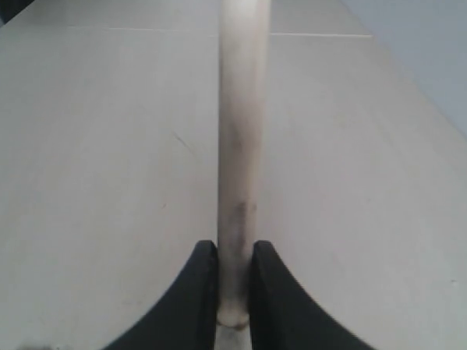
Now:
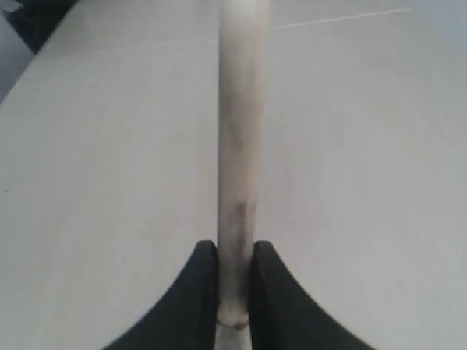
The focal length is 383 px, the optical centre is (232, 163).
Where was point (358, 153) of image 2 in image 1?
[308, 140]
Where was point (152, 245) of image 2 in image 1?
[92, 193]
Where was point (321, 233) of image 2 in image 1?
[260, 202]
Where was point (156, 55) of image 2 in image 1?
[132, 35]
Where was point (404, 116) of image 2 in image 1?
[355, 116]
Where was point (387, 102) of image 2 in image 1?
[342, 103]
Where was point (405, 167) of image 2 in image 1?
[348, 157]
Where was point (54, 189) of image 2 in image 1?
[2, 134]
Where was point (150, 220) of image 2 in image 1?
[95, 172]
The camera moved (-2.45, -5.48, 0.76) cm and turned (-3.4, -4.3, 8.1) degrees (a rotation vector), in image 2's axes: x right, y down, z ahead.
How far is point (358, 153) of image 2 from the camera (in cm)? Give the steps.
Match in image 1: (308, 140)
Lens distortion: small
Corrected for the turn = (308, 140) rotated by (3.4, 4.3, -8.1) degrees = (333, 104)
Parallax in y = 104 - 153 = -49 px
Pixels from centre = 104 - 163 = -59 px
Depth = (focal length * move down - pixels from centre * move ahead) / parallax = (383 * (-5.48) - (-59) * 0.76) / (-49) = (-2098.84 - (-44.84)) / (-49) = -2054 / (-49) = 41.9 cm
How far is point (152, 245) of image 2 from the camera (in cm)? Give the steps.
Match in image 1: (92, 193)
Lens distortion: small
Corrected for the turn = (92, 193) rotated by (3.4, 4.3, -8.1) degrees = (128, 187)
Parallax in y = 187 - 245 = -58 px
Pixels from centre = 187 - 163 = 24 px
Depth = (focal length * move down - pixels from centre * move ahead) / parallax = (383 * (-5.48) - 24 * 0.76) / (-58) = (-2098.84 - 18.24) / (-58) = -2117.08 / (-58) = 36.5 cm
